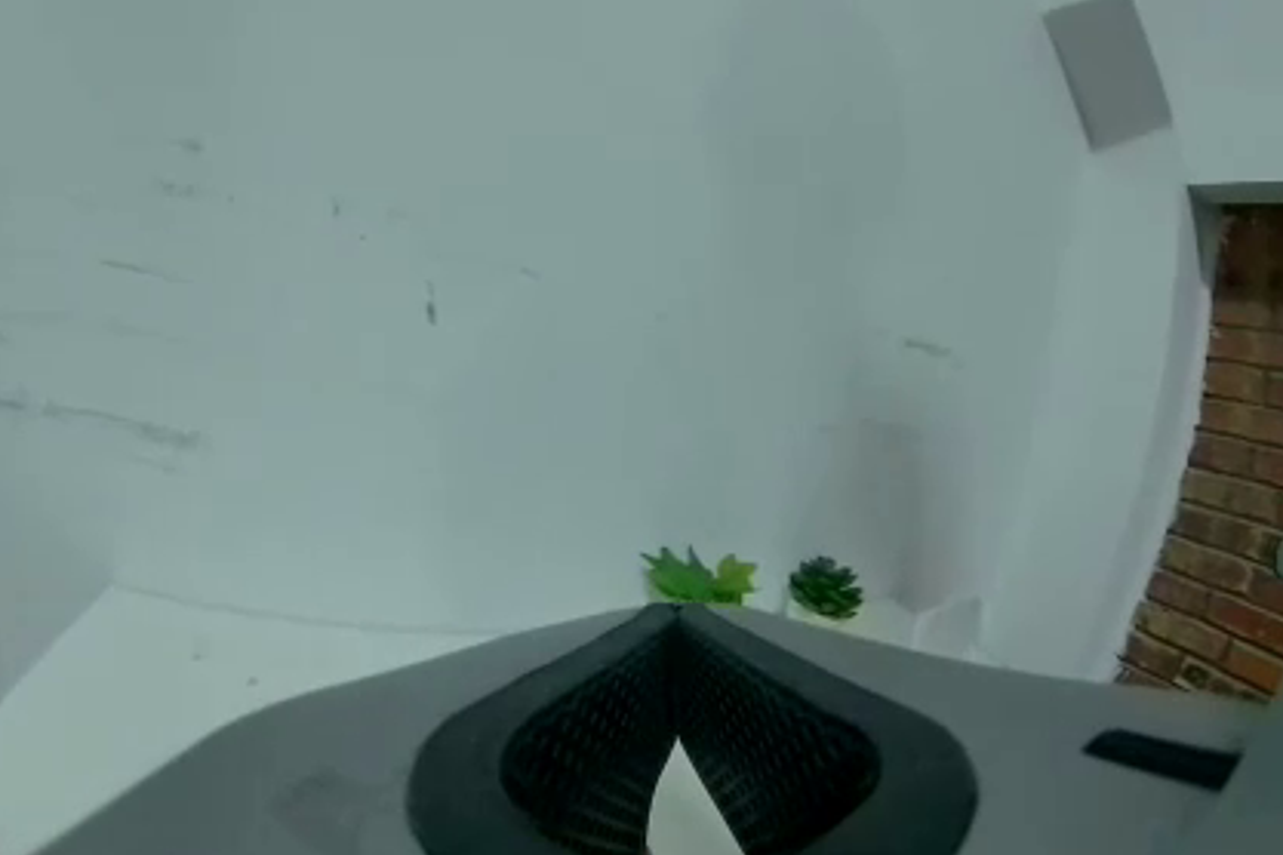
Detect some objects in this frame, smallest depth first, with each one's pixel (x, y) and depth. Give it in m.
green leafy plant: [669, 576]; 0.341 m
green leafy plant: [826, 588]; 0.381 m

